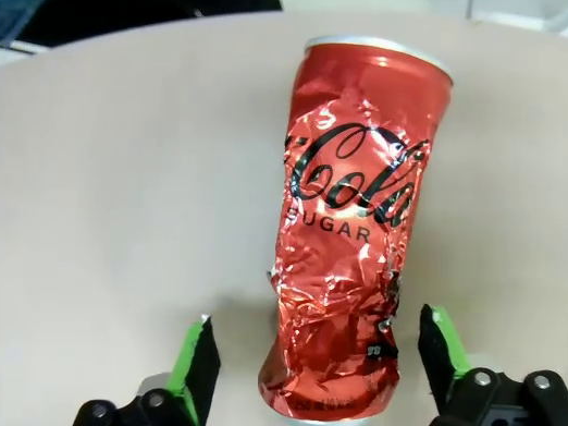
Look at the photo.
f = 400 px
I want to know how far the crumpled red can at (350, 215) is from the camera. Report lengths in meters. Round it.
0.11
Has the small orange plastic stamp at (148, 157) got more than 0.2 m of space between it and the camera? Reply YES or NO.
Not in the image.
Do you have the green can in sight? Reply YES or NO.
NO.
